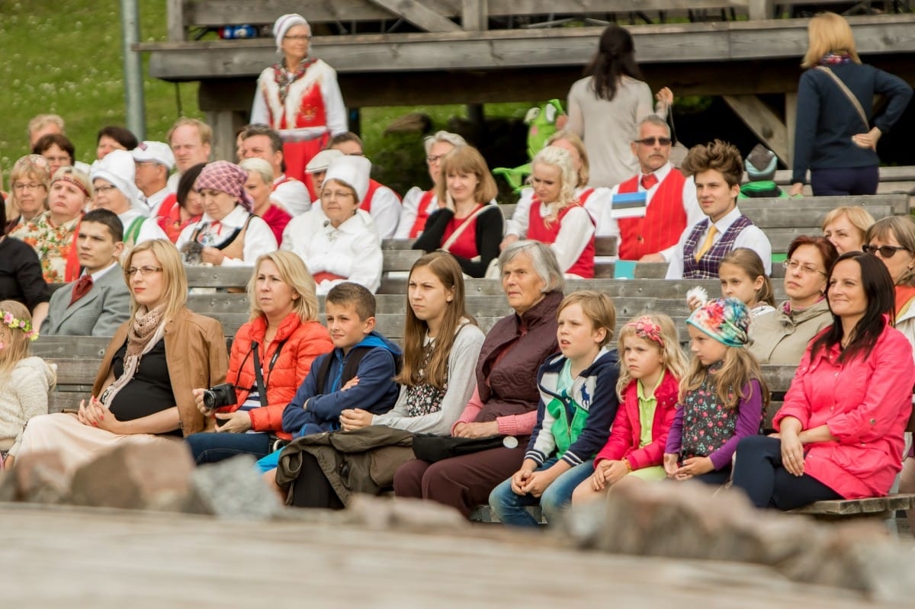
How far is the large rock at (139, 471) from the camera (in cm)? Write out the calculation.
Opposite edges: (71, 478), (191, 483)
Actual size ≈ 21.8 cm
Size in pixels = sqrt((191 - 71)^2 + (483 - 478)^2) = 120 px
Focal length ≈ 2950 px
Distance from the camera = focal length * actual size / size in pixels = 2950 * 21.8 / 120 = 535.9 cm
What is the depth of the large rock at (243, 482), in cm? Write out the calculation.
Opposite edges: (196, 496), (279, 496)
Actual size ≈ 14.5 cm
Size in pixels = 279 - 196 = 83 px
Distance from the camera = focal length * actual size / size in pixels = 2950 * 14.5 / 83 = 515.4 cm
